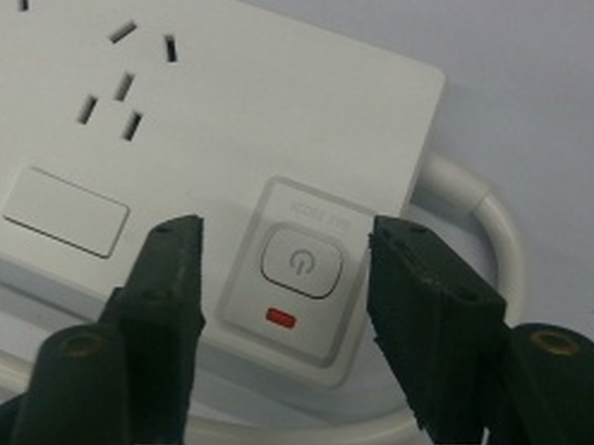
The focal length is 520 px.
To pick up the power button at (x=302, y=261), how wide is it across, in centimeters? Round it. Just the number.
2

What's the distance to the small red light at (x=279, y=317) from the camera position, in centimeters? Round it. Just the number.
12

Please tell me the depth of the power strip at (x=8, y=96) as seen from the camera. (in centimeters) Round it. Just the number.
13

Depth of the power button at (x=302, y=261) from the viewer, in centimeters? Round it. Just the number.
12

